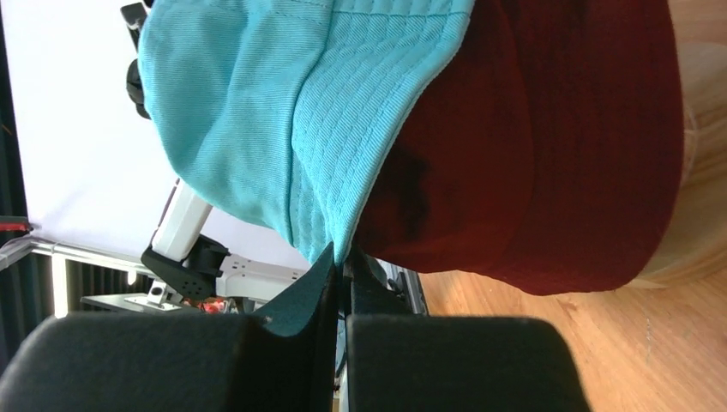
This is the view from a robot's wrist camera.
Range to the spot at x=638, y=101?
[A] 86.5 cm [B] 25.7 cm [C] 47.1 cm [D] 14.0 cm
D
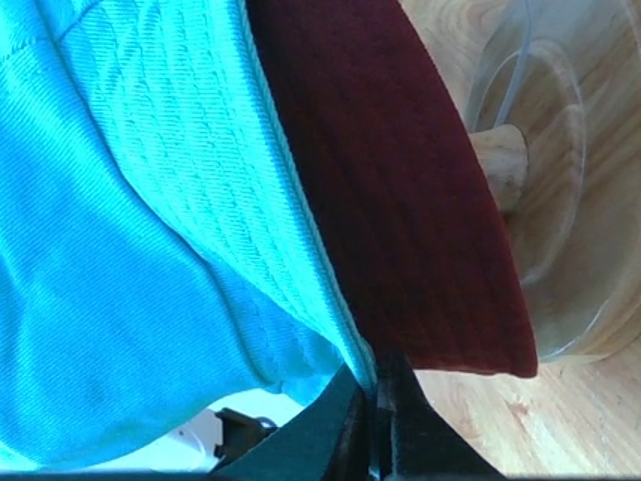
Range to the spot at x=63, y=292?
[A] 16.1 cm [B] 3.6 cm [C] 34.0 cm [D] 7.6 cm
A
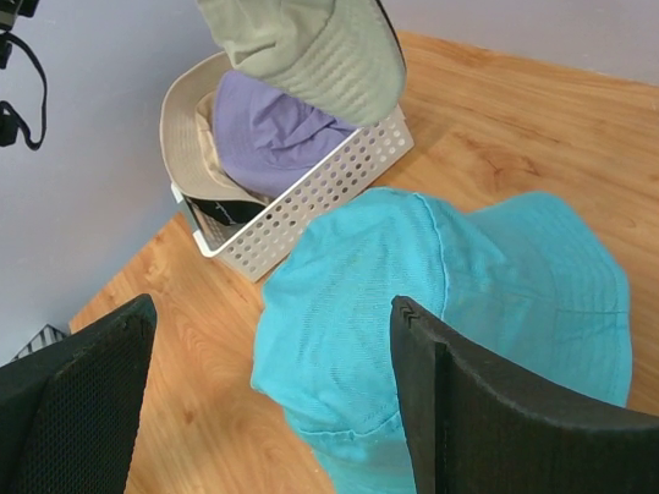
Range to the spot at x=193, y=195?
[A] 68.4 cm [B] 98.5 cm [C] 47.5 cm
A
